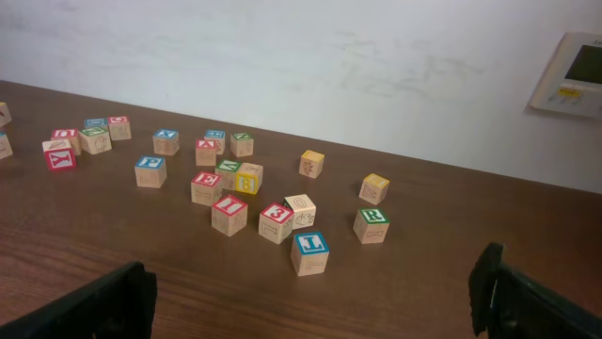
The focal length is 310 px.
the depth at the spot at (435, 289)? (Unit: centimetres) 32.6 cm
What's the distance from my viewpoint to the spot at (15, 225)? (Unit: centimetres) 32.0 cm
Point to the wall, then give the depth in centimetres. If it isn't there, say 'N/A'. (283, 56), 56.5 cm
